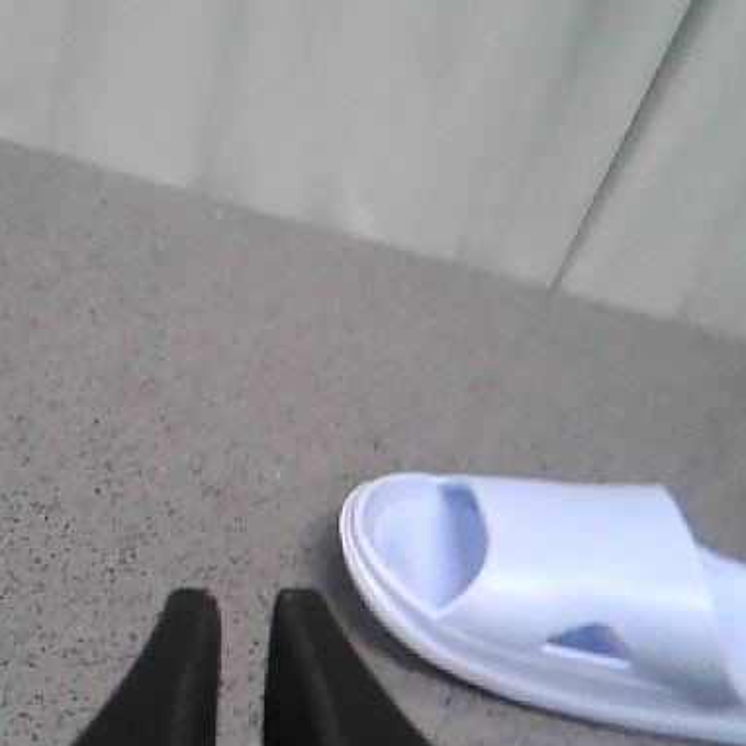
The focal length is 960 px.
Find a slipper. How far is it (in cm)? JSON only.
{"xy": [572, 600], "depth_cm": 32.6}
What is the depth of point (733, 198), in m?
0.64
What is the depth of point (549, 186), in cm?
63.3
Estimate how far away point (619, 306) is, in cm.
67.4
